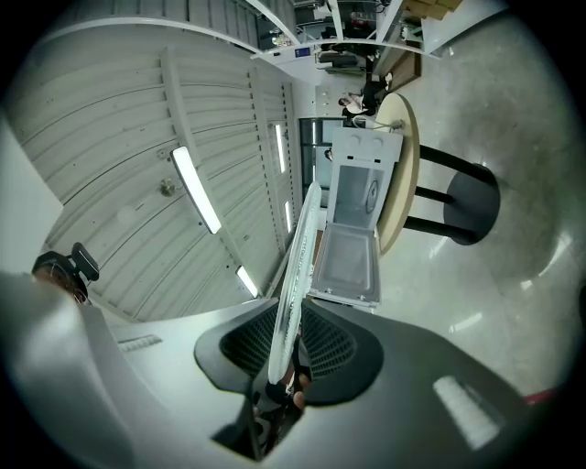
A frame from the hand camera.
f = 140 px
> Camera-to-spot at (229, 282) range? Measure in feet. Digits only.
10.9
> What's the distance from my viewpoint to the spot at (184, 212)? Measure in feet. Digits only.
6.3
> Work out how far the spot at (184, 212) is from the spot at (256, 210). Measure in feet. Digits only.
7.2
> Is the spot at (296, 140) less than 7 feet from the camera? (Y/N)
N
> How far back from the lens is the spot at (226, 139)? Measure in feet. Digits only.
7.6
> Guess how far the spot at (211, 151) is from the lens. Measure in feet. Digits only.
6.9
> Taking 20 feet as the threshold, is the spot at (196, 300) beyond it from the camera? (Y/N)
N
